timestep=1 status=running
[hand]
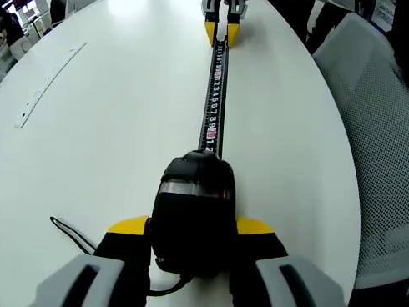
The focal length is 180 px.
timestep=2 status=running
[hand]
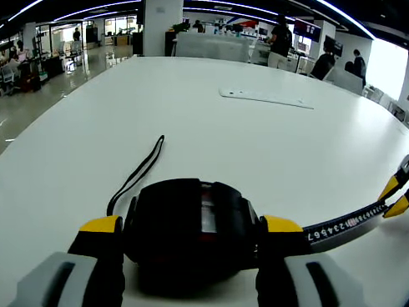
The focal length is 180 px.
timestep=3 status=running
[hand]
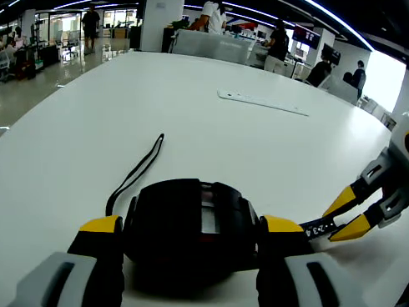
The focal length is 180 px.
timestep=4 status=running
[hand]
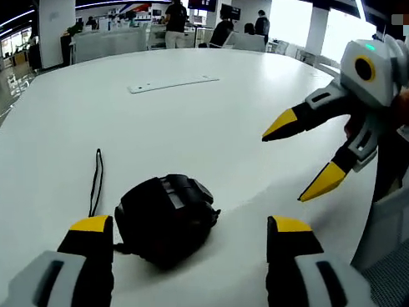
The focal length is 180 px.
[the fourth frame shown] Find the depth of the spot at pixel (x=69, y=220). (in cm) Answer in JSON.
{"value_cm": 16.1}
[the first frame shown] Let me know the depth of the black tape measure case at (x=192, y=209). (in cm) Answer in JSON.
{"value_cm": 8.3}
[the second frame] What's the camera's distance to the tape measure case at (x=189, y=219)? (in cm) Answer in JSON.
{"value_cm": 7.8}
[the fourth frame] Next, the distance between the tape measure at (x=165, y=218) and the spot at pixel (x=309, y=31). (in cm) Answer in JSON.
{"value_cm": 659.9}
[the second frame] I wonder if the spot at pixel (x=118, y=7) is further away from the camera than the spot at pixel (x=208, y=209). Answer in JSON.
{"value": true}
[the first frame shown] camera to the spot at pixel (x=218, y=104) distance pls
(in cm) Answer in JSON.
{"value_cm": 21.1}
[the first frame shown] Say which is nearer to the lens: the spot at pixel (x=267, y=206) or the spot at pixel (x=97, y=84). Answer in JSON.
{"value": "spot at pixel (x=267, y=206)"}
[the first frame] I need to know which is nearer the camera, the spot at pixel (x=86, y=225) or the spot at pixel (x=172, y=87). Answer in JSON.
{"value": "spot at pixel (x=86, y=225)"}
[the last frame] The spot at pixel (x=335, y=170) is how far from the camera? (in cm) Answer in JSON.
{"value_cm": 13.5}
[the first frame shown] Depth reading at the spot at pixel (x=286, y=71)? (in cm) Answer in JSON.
{"value_cm": 25.6}
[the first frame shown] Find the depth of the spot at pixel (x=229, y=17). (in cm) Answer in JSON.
{"value_cm": 25.0}
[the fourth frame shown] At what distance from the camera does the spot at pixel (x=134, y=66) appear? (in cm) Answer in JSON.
{"value_cm": 61.1}
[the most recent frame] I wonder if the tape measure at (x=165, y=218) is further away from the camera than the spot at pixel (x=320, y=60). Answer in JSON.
{"value": false}
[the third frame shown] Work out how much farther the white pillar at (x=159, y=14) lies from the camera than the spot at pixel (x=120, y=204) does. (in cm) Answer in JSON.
{"value_cm": 355.6}
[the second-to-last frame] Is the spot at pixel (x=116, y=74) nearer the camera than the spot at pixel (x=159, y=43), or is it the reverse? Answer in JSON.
{"value": "spot at pixel (x=116, y=74)"}
